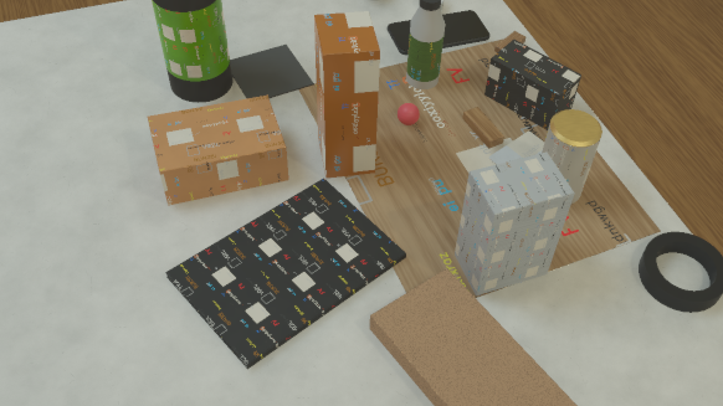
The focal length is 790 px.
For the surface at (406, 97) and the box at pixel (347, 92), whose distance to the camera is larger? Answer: The surface at (406, 97).
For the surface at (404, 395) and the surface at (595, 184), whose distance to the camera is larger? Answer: The surface at (595, 184).
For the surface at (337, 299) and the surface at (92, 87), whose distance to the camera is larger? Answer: The surface at (92, 87).
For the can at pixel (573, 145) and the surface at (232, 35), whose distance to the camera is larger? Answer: The surface at (232, 35).
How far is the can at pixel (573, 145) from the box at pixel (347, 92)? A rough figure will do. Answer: 0.28m.
